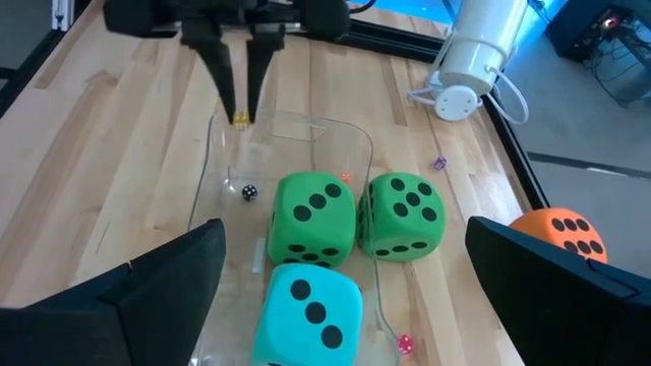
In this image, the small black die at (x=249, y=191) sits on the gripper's left.
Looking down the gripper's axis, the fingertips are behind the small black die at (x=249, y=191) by 266 millimetres.
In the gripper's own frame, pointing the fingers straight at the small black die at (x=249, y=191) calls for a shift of 97 millimetres left and 91 millimetres down.
